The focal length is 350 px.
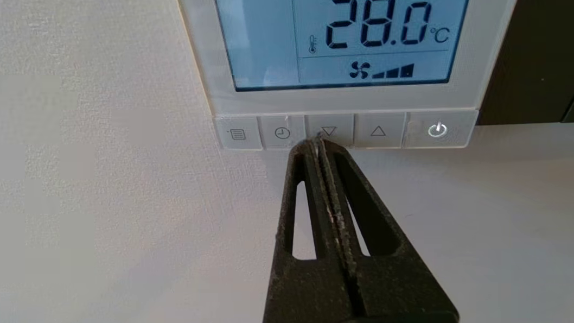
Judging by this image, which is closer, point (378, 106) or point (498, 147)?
point (378, 106)

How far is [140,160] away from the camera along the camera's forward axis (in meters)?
0.159

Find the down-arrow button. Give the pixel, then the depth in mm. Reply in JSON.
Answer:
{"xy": [329, 132], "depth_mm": 120}

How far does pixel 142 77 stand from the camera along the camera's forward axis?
0.438 feet

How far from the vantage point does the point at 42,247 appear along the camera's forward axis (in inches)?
8.30

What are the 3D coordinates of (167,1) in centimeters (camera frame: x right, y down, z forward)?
(-4.0, -5.3, 11.6)

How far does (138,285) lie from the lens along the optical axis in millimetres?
233

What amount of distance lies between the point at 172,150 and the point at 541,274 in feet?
0.661

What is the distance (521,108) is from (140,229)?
0.603 ft

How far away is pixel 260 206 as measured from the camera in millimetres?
174

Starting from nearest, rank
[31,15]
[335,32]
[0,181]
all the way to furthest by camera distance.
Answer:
[335,32], [31,15], [0,181]

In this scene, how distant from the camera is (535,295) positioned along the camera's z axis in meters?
0.205

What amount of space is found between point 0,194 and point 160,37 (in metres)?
0.138

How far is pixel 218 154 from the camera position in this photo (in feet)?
0.508

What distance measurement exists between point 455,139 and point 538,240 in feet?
0.329

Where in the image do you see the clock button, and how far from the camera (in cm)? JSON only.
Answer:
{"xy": [282, 132], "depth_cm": 12.0}

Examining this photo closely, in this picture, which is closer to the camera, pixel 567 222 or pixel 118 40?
pixel 118 40

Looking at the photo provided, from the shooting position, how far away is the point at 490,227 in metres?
0.170

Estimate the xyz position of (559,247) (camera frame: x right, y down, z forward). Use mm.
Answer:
(133, 42, 177)
